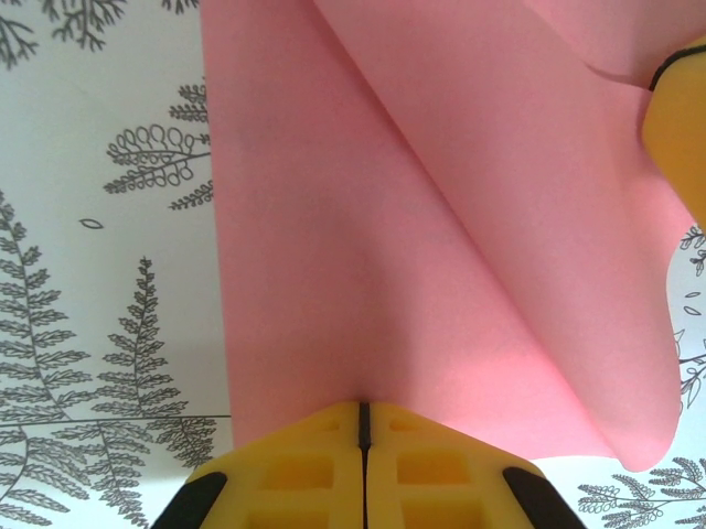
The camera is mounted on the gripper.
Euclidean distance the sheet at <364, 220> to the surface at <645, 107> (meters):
0.057
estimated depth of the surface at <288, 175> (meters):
0.074
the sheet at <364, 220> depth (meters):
0.079
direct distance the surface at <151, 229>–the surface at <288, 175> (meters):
0.025
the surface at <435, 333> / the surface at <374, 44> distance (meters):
0.056
